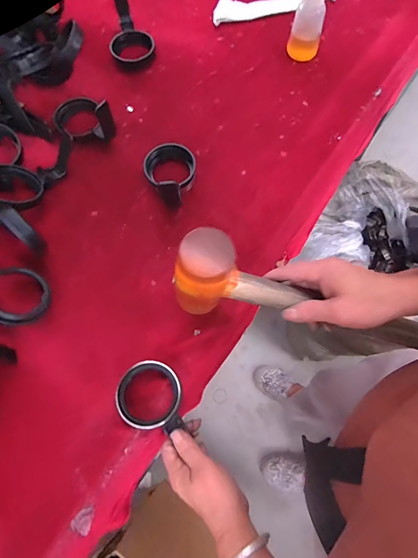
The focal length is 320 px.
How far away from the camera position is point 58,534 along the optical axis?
341 mm

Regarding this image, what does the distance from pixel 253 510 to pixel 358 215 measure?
846 mm

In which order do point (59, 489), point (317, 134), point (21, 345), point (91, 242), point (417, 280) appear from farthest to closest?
point (317, 134) > point (91, 242) > point (21, 345) > point (59, 489) > point (417, 280)

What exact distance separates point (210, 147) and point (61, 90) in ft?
0.865

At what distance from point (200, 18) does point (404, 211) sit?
56.1 centimetres

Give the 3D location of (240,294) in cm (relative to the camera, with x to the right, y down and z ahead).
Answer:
(3.2, 1.6, 32.1)

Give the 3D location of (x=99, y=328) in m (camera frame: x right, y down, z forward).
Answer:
(-0.135, 0.062, 0.401)

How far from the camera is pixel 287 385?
1.022m

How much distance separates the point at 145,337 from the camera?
0.393 m

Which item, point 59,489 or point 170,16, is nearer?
point 59,489

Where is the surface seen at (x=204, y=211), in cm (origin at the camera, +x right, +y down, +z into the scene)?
(-0.5, -9.2, 44.5)

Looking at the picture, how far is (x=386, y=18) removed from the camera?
572 mm

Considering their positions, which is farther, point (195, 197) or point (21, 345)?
point (195, 197)

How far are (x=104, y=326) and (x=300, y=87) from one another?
482 millimetres

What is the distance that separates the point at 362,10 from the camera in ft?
1.930

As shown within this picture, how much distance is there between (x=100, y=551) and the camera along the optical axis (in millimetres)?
609

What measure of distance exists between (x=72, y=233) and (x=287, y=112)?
0.377 m

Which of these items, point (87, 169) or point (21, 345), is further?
point (87, 169)

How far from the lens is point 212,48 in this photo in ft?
1.840

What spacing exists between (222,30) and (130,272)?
18.65 inches

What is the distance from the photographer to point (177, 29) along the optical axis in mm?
573

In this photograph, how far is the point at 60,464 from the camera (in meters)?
0.361

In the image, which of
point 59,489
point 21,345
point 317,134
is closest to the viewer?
point 59,489
